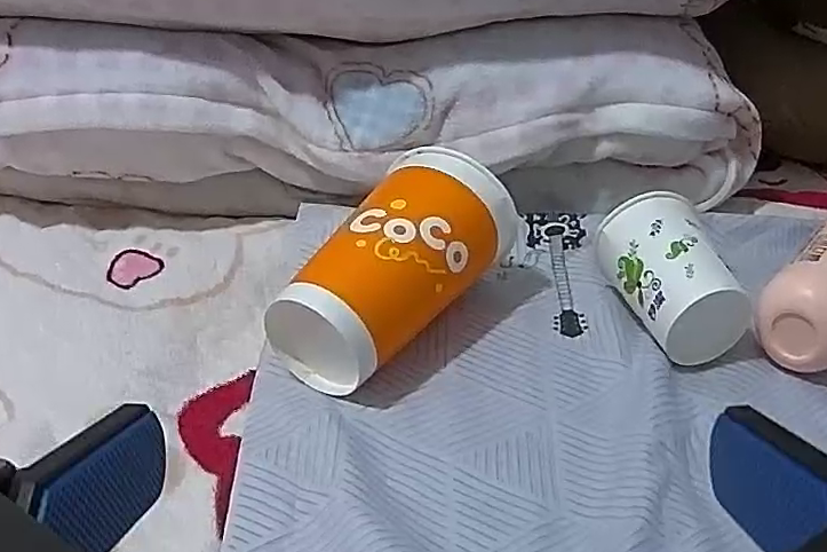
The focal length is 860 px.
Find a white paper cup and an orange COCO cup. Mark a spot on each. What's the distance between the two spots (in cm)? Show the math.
White paper cup: pixel (655, 253), depth ~ 43.1 cm
Orange COCO cup: pixel (439, 217), depth ~ 43.2 cm
Gap in the image plane ~ 11.4 cm
Depth gap = 43.2 - 43.1 = 0.1 cm
Total distance = sqrt(gap in the image plane**2 + depth gap**2) = sqrt(11.4**2 + 0.1**2) = 11.4 cm
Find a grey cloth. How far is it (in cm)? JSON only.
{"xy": [516, 480], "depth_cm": 36.4}
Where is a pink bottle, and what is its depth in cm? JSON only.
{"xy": [820, 299], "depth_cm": 40.6}
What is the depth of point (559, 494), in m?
0.356
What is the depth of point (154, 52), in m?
0.503
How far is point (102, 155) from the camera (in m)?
0.502
